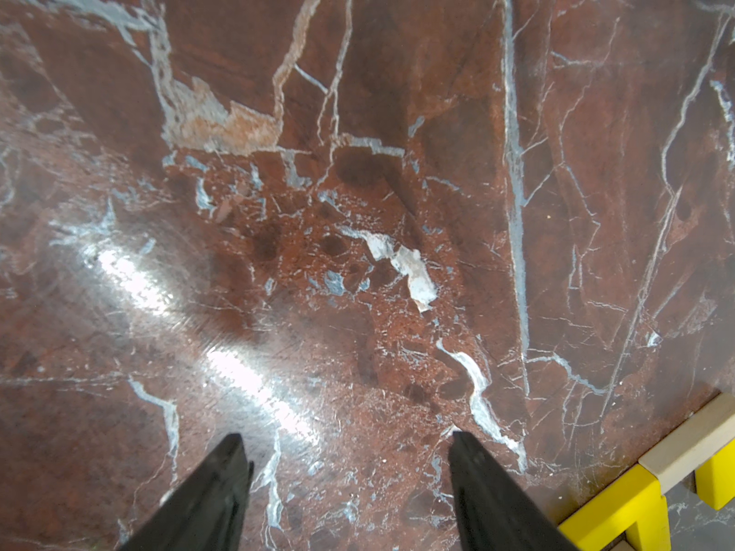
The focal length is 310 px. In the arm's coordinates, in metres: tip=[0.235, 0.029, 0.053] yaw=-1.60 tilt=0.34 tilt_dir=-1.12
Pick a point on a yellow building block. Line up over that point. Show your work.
Yellow building block: at (627, 508)
Going straight down, the gripper lands at: (318, 365)
Gap right in the image ≈ 0.224 m
Gap up in the image ≈ -0.148 m
Image right, in the arm's axes = (cos(yaw), sin(yaw)) = (cos(-1.60), sin(-1.60)) = (-0.029, -1.000)
Image up, in the arm's axes = (-sin(yaw), cos(yaw)) = (1.000, -0.029)
Move = gap right × image right + gap up × image up = 0.224 × (-0.029, -1.000) + (-0.148) × (1.000, -0.029) = (-0.154, -0.220) m
Goal = tip + move = (0.235, 0.029) + (-0.154, -0.220) = (0.081, -0.191) m
Length of the move = √((-0.154)² + (-0.220)²) = 0.269 m
Lined up already (within 0.02 m)? 0.269 ≥ 0.02, so no
